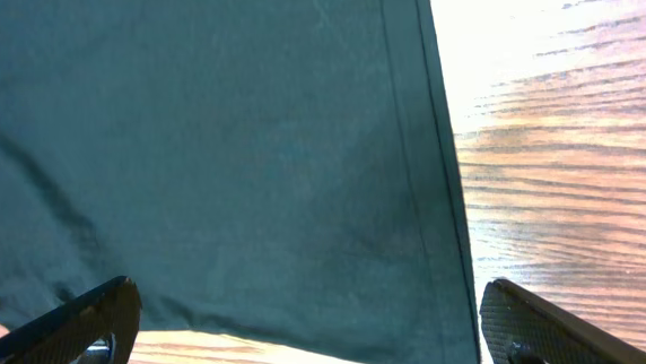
**From the fingertips, how far forward (along the gripper axis) is the black garment seen at column 203, row 141, in inches?**
6.4 inches

**In which direction and by how much should the end effector translate sideways to align with the black garment seen at column 203, row 141, in inches?**
left by 2.9 inches

